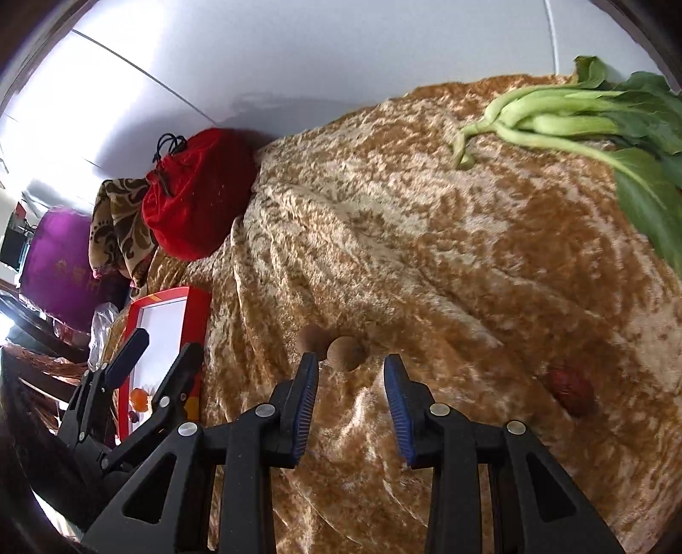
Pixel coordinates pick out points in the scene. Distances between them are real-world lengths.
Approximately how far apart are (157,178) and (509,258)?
34.8 centimetres

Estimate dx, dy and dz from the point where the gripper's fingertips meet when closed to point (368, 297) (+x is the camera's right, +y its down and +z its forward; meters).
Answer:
(0.012, -0.033, 0.037)

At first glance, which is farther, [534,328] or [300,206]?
[300,206]

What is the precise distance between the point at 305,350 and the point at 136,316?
0.412 meters

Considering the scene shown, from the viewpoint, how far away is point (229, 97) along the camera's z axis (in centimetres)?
22.2

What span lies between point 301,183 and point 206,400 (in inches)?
9.22

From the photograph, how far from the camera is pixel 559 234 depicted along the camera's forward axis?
10.9 cm

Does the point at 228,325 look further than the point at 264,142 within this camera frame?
No

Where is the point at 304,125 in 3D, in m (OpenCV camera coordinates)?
(-0.051, -0.198, 0.262)

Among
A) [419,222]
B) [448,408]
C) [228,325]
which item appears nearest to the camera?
[448,408]

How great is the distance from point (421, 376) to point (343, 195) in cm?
14.4

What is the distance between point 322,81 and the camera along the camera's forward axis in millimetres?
199

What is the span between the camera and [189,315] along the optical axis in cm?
23.5

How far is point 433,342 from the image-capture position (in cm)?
14.1

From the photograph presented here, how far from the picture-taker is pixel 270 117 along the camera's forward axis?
0.836ft

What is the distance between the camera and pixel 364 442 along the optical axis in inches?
5.65

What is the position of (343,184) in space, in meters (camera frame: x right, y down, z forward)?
(-0.003, -0.088, 0.200)

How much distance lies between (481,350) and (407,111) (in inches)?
8.16

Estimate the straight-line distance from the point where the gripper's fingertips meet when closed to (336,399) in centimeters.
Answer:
5.0

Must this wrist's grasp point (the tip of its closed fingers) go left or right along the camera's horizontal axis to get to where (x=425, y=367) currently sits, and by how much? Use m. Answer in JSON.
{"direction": "right", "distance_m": 0.043}

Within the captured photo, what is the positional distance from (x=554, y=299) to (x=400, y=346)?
0.091 m

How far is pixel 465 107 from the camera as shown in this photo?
0.541 ft

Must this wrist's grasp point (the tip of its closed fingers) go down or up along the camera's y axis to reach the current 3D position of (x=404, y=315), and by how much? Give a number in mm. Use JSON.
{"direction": "up", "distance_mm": 23}

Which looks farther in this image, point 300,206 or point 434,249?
point 300,206

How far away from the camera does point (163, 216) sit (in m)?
0.226

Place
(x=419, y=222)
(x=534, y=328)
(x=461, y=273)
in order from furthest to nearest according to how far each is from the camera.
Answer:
(x=419, y=222), (x=461, y=273), (x=534, y=328)

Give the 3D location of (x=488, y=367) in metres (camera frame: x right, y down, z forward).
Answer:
(0.067, 0.036, 0.109)
